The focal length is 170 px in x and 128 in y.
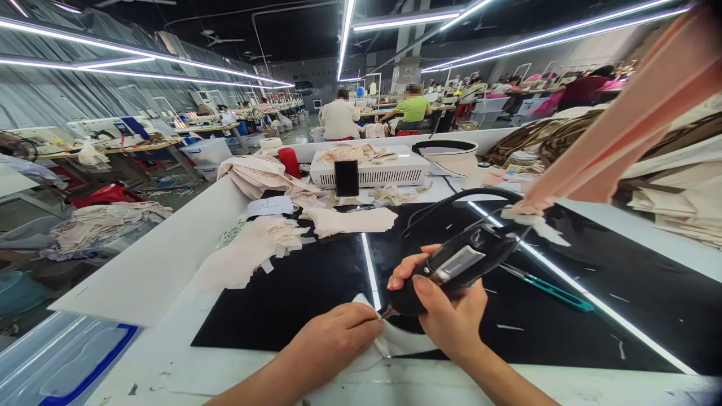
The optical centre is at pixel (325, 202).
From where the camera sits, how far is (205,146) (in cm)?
211.5

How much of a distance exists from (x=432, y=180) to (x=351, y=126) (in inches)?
91.82

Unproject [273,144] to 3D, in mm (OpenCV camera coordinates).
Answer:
(-218, -322, 728)

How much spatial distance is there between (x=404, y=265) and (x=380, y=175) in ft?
1.534

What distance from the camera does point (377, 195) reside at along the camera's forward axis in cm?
56.5

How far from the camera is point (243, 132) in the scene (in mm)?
3256

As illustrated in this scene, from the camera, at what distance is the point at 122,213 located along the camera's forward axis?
1195mm

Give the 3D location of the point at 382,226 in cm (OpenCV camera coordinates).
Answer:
(14.1, 7.8, 43.8)

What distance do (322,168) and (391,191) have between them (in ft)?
0.818

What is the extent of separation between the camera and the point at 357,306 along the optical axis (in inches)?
9.78

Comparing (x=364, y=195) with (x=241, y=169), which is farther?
(x=364, y=195)

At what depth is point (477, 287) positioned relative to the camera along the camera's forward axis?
0.546 ft

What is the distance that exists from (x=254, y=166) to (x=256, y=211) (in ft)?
0.619

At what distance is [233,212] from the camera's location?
542 mm

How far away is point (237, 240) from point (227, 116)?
11.526 ft

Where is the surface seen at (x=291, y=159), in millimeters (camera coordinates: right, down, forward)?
(-132, -224, 677)

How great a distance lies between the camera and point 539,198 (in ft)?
0.317

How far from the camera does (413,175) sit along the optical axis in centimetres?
59.7

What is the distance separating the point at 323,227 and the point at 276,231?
0.365 feet
